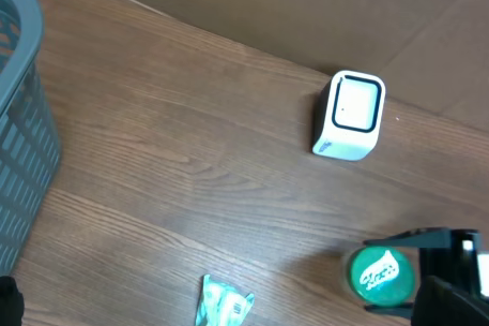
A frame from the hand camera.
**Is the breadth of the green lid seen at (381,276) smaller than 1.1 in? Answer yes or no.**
No.

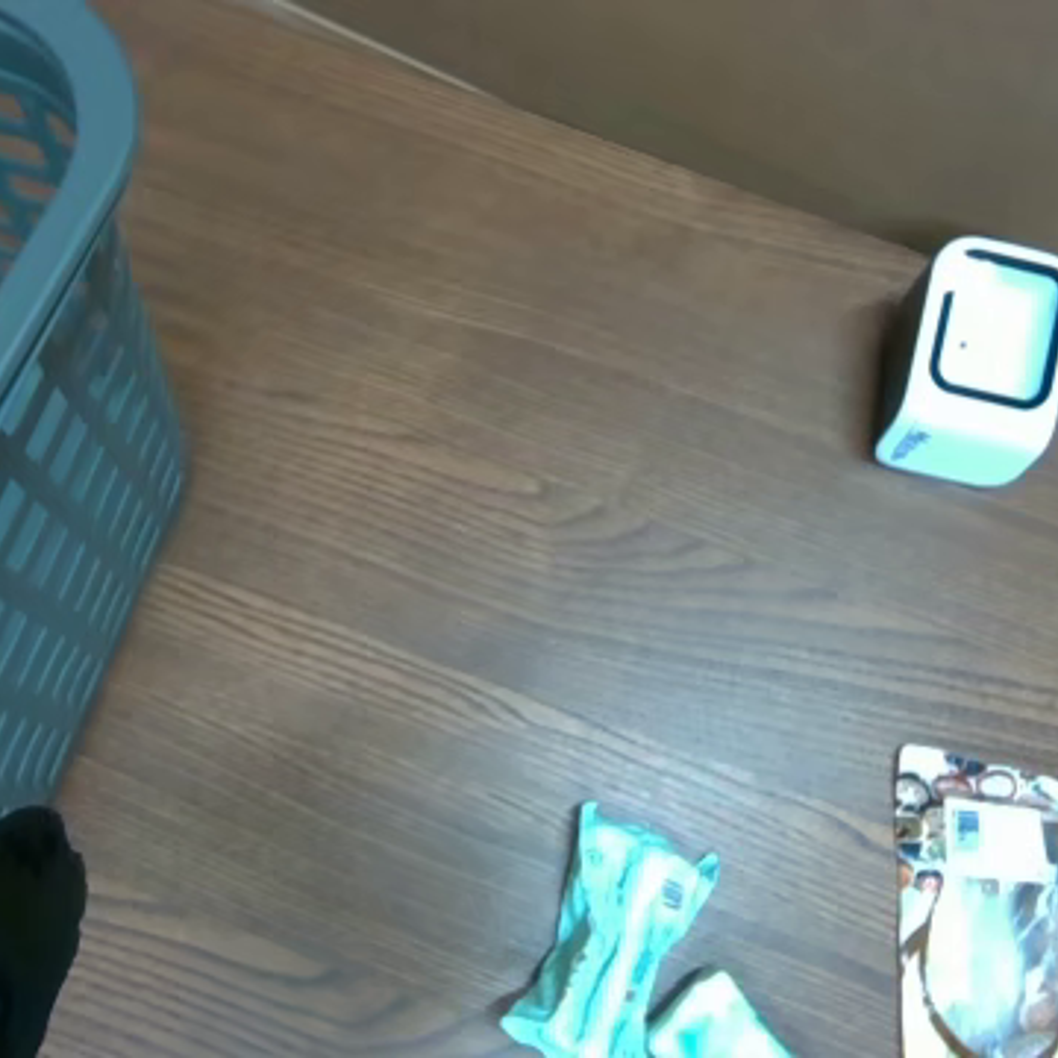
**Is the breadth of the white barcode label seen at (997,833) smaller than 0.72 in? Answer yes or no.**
No.

